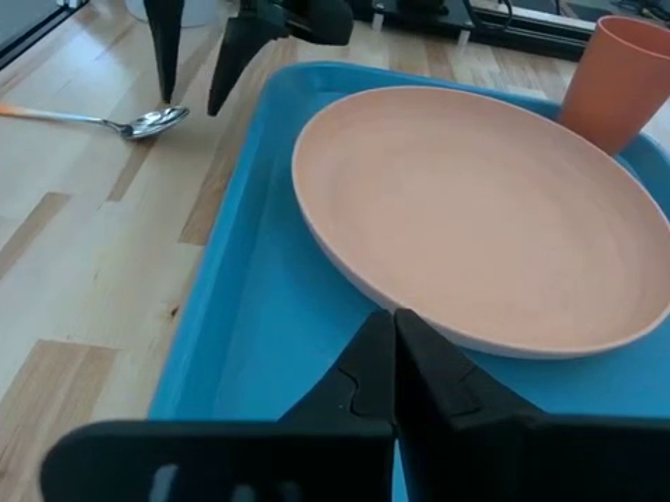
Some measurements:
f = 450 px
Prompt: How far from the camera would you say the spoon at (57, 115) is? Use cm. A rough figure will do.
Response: 38 cm.

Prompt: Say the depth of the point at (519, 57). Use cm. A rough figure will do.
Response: 61 cm.

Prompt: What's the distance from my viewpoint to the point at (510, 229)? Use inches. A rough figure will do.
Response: 14 in.

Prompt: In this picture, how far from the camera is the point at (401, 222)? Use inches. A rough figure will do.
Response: 13 in.

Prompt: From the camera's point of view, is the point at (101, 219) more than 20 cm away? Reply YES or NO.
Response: YES.

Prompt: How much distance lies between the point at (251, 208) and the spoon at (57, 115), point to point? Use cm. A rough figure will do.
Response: 21 cm.

